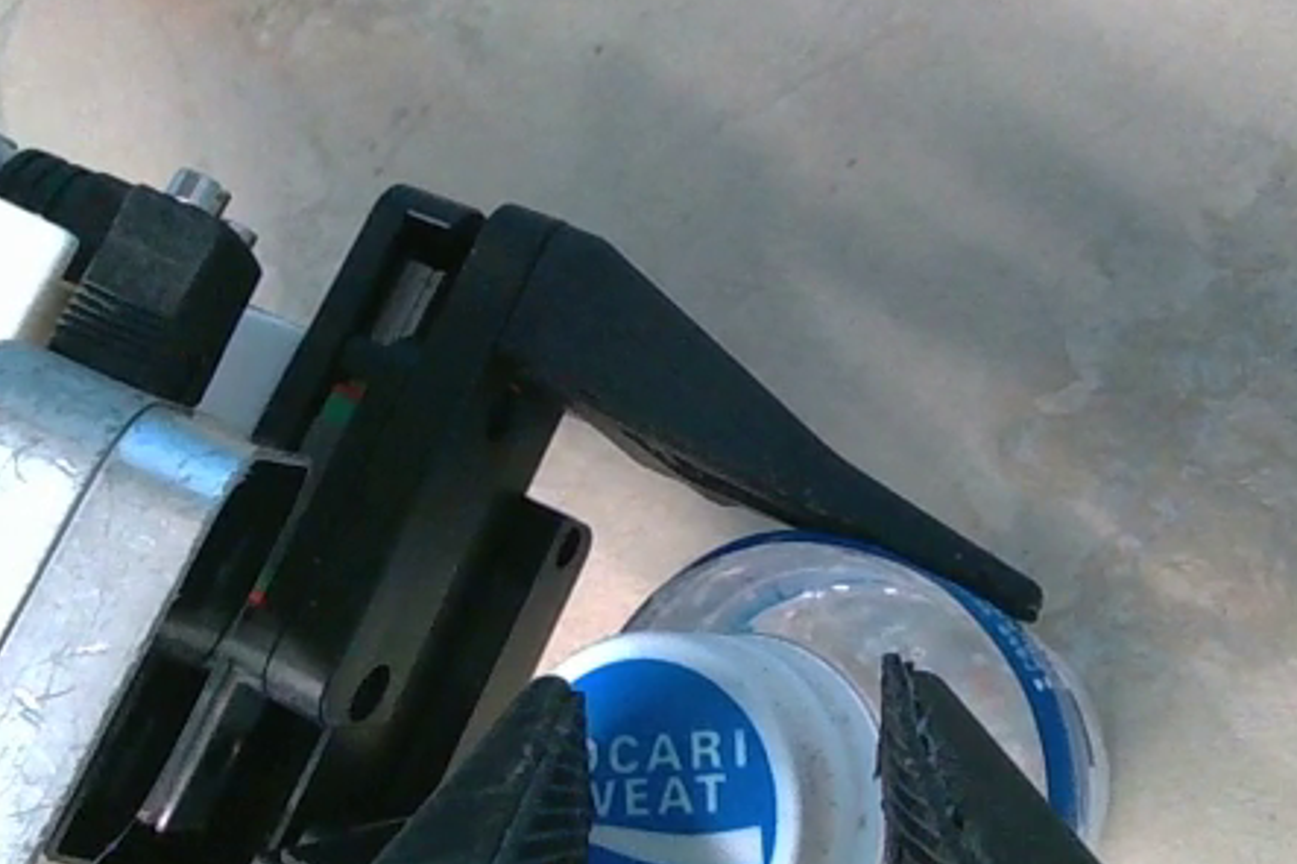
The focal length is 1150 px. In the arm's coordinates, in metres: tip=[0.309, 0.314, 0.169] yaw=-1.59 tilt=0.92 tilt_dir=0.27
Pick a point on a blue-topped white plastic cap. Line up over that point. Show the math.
Blue-topped white plastic cap: at (733, 850)
Spot straight below the gripper: (735, 735)
Error right in the image ≈ 0.000 m
Error up in the image ≈ -0.009 m
Image right, in the arm's axes = (cos(yaw), sin(yaw)) = (cos(-1.59), sin(-1.59)) = (-0.019, -1.000)
Image up, in the arm's axes = (-sin(yaw), cos(yaw)) = (1.000, -0.019)
Move = error right × image right + error up × image up = 0.000 × (-0.019, -1.000) + (-0.009) × (1.000, -0.019) = (-0.009, 0.000) m
New position = tip + move = (0.309, 0.314) + (-0.009, 0.000) = (0.300, 0.314) m
Length of the move = √((-0.009)² + 0.000²) = 0.009 m
Lined up already (within 0.02 m)? 0.009 < 0.02, so yes
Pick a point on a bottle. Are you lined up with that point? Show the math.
Bottle: at (733, 701)
Spot straight below the gripper: (735, 735)
Error right in the image ≈ 0.000 m
Error up in the image ≈ 0.002 m
Image right, in the arm's axes = (cos(yaw), sin(yaw)) = (cos(-1.59), sin(-1.59)) = (-0.019, -1.000)
Image up, in the arm's axes = (-sin(yaw), cos(yaw)) = (1.000, -0.019)
Move = error right × image right + error up × image up = 0.000 × (-0.019, -1.000) + 0.002 × (1.000, -0.019) = (0.002, 0.000) m
New position = tip + move = (0.309, 0.314) + (0.002, 0.000) = (0.311, 0.314) m
Length of the move = √(0.002² + 0.000²) = 0.002 m
Lined up (within 0.02 m)? 0.002 < 0.02, so yes
